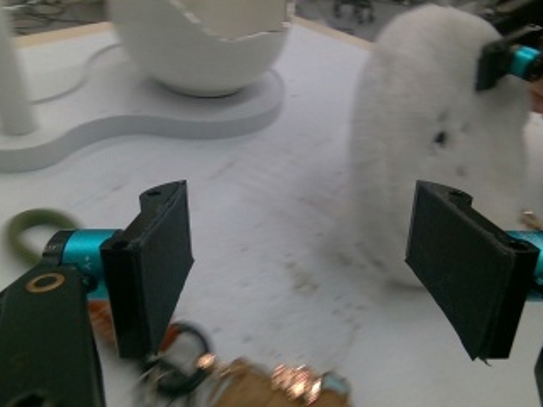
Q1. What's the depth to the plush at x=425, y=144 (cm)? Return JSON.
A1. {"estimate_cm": 18.6}

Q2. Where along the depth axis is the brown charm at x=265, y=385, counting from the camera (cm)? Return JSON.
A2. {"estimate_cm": 14.3}

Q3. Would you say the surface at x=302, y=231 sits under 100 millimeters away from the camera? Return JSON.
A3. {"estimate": false}

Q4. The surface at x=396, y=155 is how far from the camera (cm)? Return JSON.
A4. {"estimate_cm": 17.4}

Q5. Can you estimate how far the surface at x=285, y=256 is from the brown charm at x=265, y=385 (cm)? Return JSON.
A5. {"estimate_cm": 7.3}

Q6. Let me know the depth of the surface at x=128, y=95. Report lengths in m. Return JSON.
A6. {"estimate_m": 0.276}

